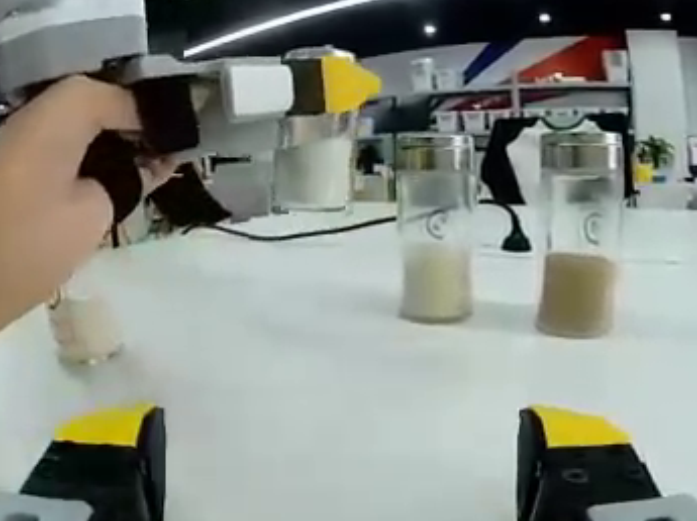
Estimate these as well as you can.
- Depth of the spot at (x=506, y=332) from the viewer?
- approx. 10.0 inches
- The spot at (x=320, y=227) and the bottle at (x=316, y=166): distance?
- approx. 20.8 inches
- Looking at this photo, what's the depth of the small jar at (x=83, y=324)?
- approx. 8.1 inches
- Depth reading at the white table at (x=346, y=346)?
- approx. 9.8 inches
